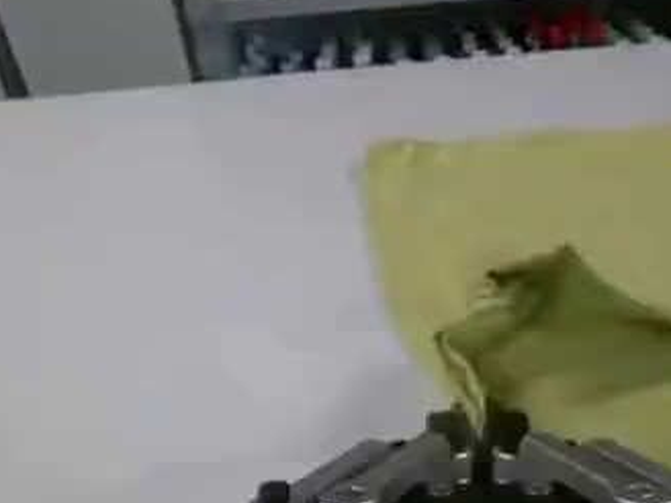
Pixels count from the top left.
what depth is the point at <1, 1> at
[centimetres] 186.9
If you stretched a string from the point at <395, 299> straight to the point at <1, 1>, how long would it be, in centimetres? 192.3
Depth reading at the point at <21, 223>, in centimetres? 39.6
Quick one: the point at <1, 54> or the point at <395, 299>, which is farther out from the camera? point at <1, 54>
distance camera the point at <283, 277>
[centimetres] 31.5
